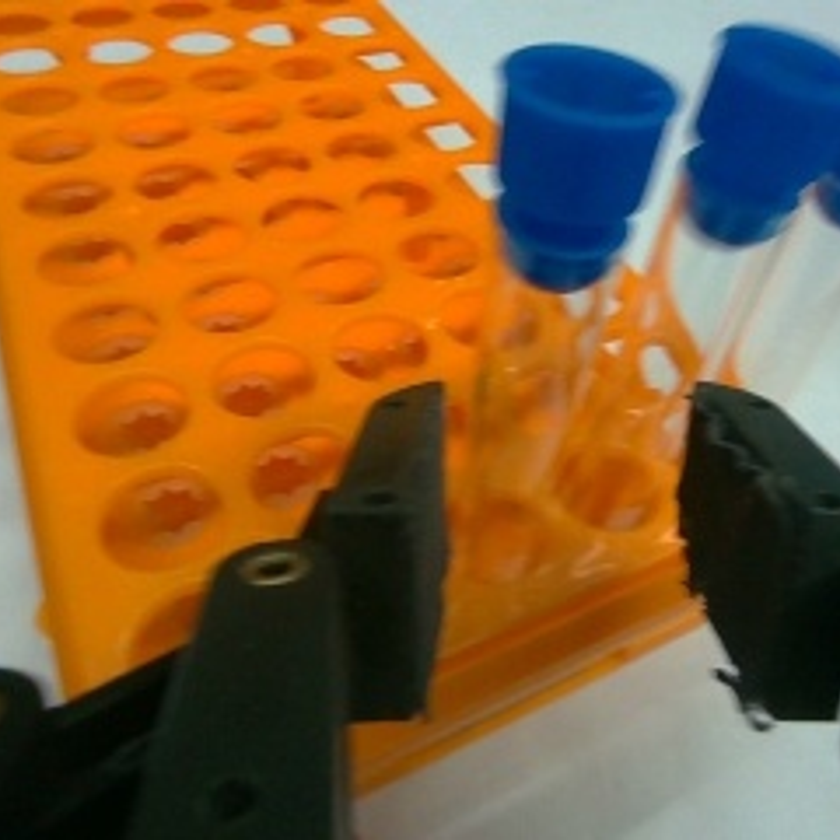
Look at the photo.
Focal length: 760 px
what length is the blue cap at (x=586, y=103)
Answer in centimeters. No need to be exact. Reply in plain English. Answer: At its longest, the blue cap at (x=586, y=103) measures roughly 2 cm.
